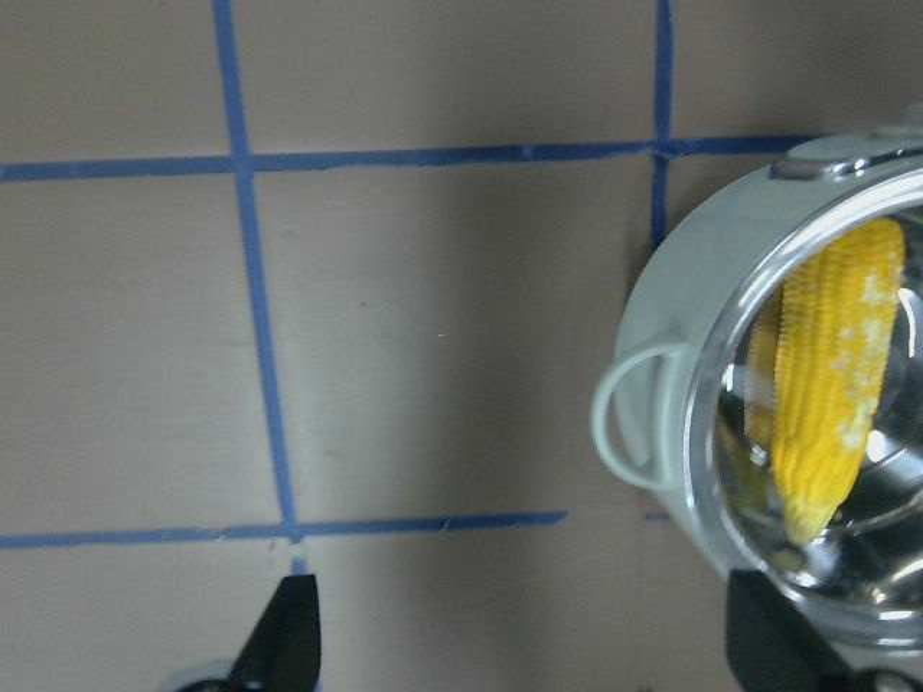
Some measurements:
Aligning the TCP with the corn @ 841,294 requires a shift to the right.
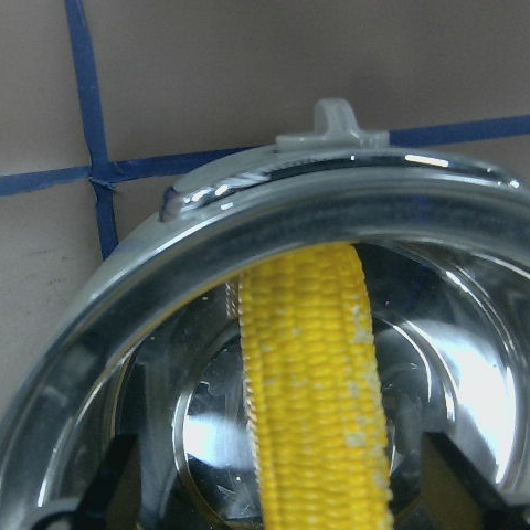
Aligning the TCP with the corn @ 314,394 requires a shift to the right.
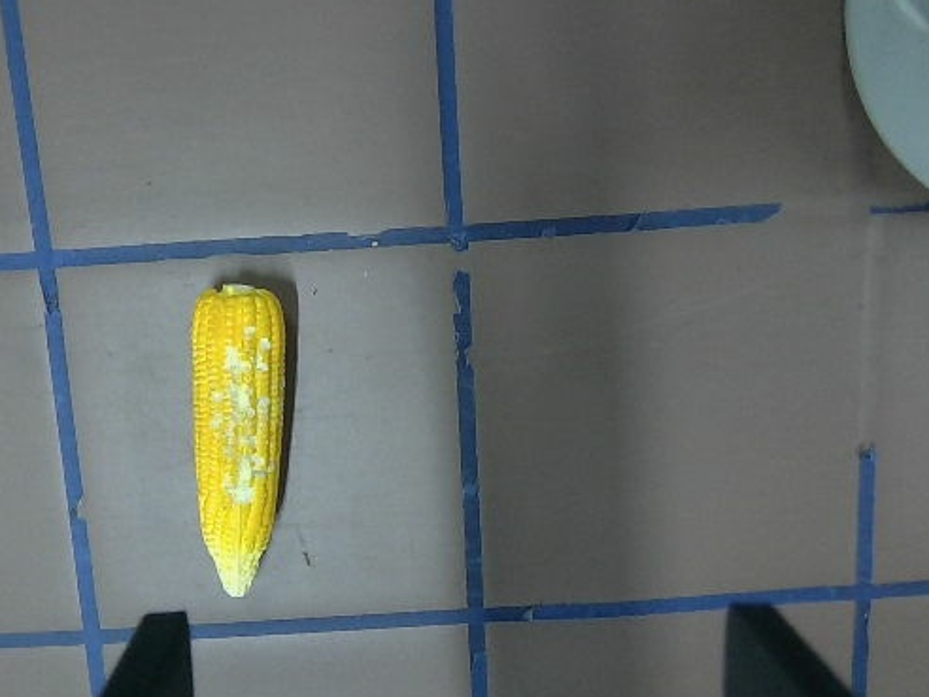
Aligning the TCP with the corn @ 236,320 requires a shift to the left.
